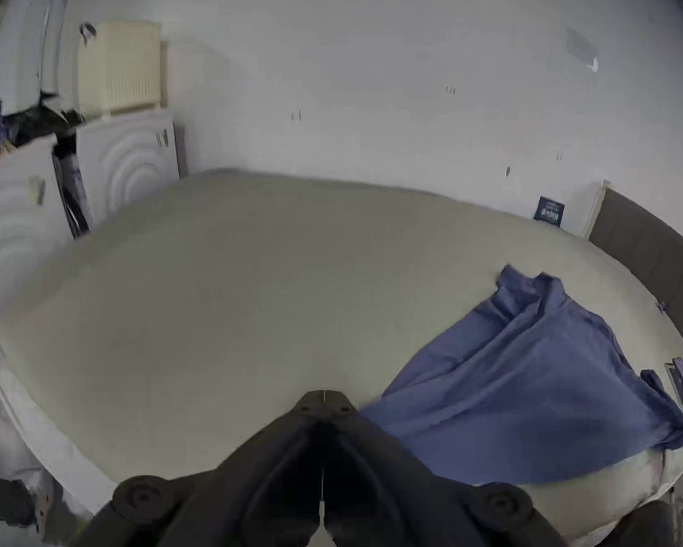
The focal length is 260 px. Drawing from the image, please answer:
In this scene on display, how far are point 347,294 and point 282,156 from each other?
93.6 cm

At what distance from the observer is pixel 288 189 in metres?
0.885

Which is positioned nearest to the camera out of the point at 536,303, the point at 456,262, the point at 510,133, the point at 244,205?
the point at 536,303

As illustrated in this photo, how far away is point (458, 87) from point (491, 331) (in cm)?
101.2

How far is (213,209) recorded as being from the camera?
674mm

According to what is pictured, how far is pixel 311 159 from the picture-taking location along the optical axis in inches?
42.82

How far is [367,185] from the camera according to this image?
1035 mm

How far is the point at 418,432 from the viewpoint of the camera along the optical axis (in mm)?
214

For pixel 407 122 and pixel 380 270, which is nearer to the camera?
pixel 380 270

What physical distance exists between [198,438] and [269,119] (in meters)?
1.199

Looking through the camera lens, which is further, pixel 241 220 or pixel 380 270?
pixel 241 220

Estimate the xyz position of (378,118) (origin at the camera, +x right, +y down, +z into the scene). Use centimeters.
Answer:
(15.9, -64.7, 95.7)

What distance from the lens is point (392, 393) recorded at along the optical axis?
0.261 metres

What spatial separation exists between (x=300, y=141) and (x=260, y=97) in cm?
29.2

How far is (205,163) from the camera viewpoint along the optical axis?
45.33 inches

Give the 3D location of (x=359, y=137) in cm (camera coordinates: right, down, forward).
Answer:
(8.0, -57.9, 101.2)

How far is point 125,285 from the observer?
0.355 m
